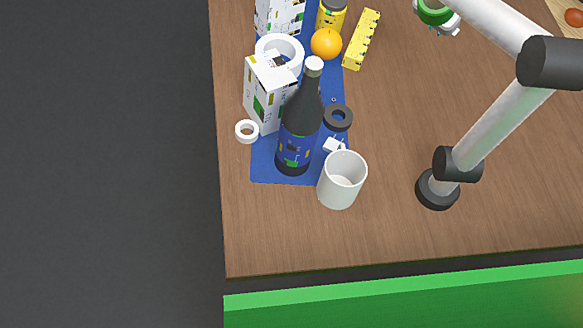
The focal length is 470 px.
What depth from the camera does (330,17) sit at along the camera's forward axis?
1156 mm

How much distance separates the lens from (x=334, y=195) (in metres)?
0.918

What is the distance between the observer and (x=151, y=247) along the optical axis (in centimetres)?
157.6

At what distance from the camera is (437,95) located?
3.816 feet

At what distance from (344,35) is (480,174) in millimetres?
541

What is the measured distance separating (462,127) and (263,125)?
48.0 centimetres

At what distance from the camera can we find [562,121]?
3.836ft

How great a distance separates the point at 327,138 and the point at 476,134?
0.341 meters

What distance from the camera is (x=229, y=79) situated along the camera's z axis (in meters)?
1.110

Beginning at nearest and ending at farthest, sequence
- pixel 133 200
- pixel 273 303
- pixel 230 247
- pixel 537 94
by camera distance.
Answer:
pixel 273 303 < pixel 537 94 < pixel 230 247 < pixel 133 200

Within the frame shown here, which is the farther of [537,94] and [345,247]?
[345,247]

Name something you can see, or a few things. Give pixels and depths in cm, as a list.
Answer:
- jar (331, 11): 114.2 cm
- mug (344, 173): 99.4 cm

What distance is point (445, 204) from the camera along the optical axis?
0.965 metres

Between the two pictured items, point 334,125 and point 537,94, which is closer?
point 537,94

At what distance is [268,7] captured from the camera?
108.6 centimetres

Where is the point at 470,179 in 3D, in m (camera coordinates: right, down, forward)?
(0.342, 0.029, 0.895)

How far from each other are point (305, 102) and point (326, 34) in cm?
37.6

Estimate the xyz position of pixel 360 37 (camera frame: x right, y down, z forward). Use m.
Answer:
(0.172, -0.313, 1.181)
